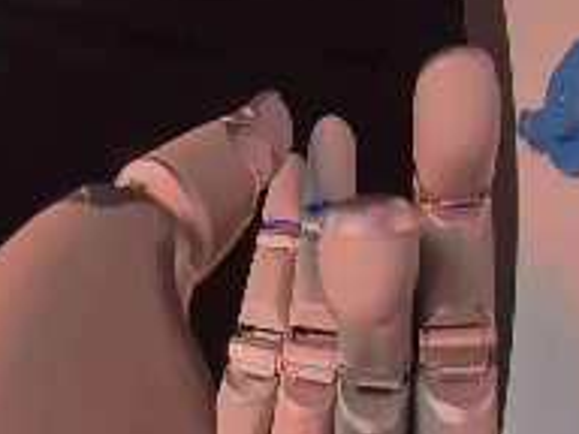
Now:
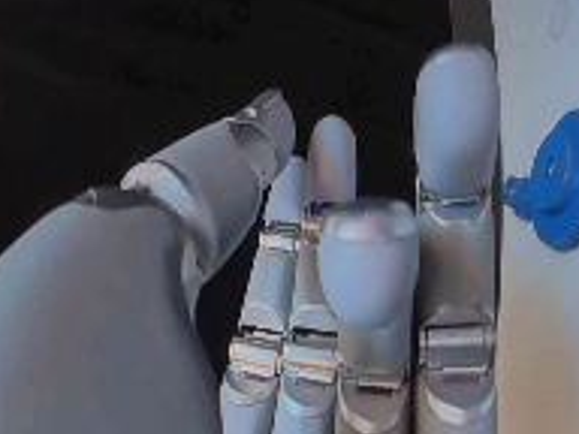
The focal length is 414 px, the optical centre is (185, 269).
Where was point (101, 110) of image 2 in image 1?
[107, 77]
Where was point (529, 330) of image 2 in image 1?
[547, 260]
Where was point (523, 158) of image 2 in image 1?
[535, 90]
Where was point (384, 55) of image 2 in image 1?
[389, 6]
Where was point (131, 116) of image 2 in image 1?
[138, 81]
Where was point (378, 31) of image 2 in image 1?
out of view
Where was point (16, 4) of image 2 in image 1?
out of view
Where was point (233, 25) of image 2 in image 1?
out of view
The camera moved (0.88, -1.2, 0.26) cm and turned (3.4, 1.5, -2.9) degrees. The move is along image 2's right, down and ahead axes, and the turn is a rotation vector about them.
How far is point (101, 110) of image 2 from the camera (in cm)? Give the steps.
Same point in image 1: (107, 77)
Lens distortion: too large to triangulate
Depth by eye ≈ 84.2 cm
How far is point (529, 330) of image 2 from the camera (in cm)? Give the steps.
Same point in image 1: (547, 260)
Lens distortion: too large to triangulate
Depth by eye ≈ 21.8 cm
